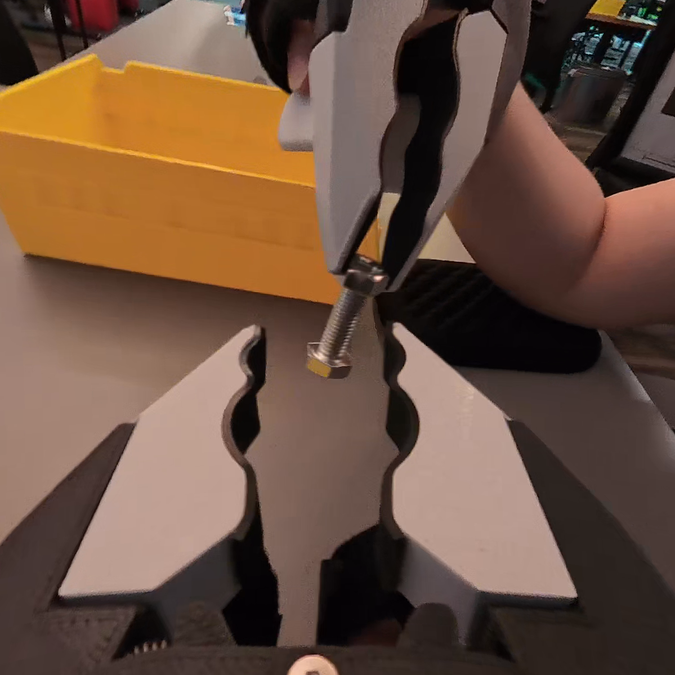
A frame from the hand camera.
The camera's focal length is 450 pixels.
* **the spot at pixel [169, 447] depth (from camera) (inches):** 3.4
* **the spot at pixel [290, 163] range from camera (inches):** 19.6
* **the spot at pixel [450, 144] z distance from camera (inches):** 6.2
* **direct distance the spot at pixel [169, 447]–the spot at pixel [290, 163] (inches):** 18.1
* **closer to camera (the spot at pixel [71, 524] vs the spot at pixel [611, 414]):** spot at pixel [71, 524]
* **the spot at pixel [523, 397] depth (from camera) (inches):** 13.1
* **the spot at pixel [60, 153] depth (from camera) (inches):** 11.8
